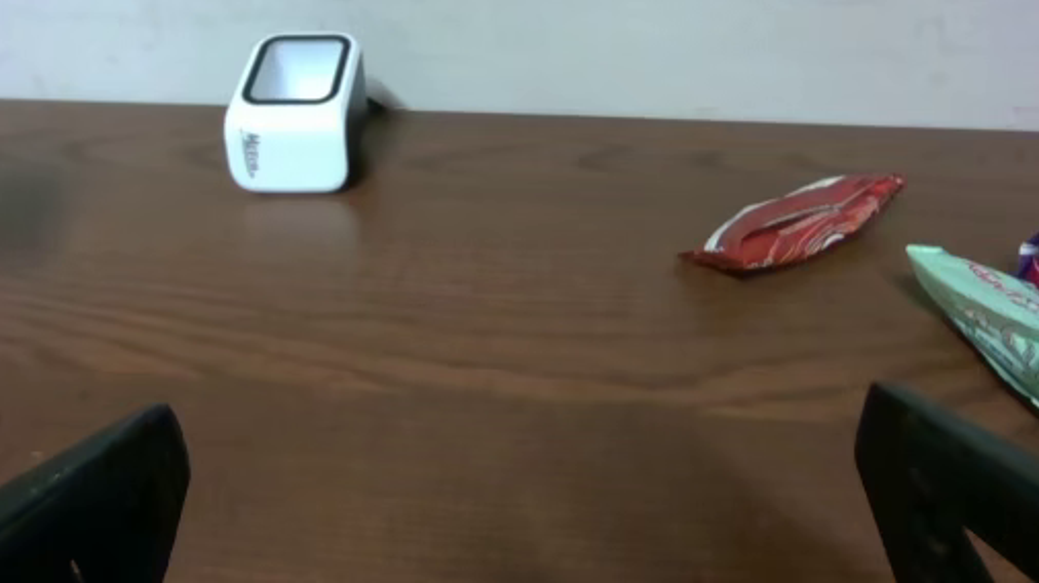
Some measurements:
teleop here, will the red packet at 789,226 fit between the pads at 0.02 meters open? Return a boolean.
False
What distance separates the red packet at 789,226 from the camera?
About 403 millimeters from the camera.
